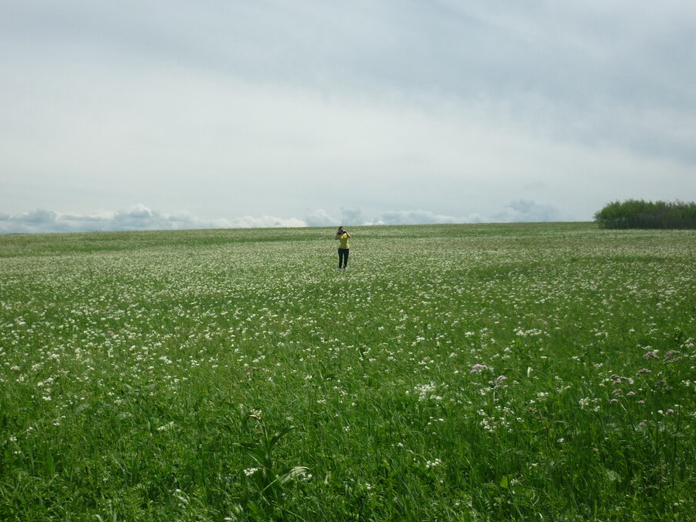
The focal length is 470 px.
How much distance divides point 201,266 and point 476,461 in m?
31.0

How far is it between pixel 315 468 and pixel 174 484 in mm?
1577

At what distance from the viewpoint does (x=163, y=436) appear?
6.54 m

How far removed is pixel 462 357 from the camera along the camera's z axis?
10010mm

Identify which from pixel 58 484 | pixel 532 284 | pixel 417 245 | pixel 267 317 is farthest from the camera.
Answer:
pixel 417 245

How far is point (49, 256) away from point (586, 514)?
2084 inches

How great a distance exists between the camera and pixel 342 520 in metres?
4.58

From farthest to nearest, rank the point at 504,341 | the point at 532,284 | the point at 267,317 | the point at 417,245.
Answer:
the point at 417,245 → the point at 532,284 → the point at 267,317 → the point at 504,341

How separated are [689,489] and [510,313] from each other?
1008 centimetres

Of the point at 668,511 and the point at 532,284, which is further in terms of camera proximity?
the point at 532,284

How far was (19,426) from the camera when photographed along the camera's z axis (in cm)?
704

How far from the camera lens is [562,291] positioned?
18.5 metres

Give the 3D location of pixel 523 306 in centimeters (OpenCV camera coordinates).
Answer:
(575, 149, 1577)

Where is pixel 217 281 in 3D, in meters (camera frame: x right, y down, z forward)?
(-6.97, 1.11, 25.07)

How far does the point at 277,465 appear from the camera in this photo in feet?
18.0

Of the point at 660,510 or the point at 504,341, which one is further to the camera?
the point at 504,341

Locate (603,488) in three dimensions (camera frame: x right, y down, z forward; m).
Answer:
(2.53, 2.25, 4.85)

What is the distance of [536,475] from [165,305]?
1625cm

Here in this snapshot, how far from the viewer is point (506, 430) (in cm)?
623

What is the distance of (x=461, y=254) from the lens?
125 feet

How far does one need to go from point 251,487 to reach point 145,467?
5.06 ft

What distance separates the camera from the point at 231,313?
54.6 feet

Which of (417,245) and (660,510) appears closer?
(660,510)
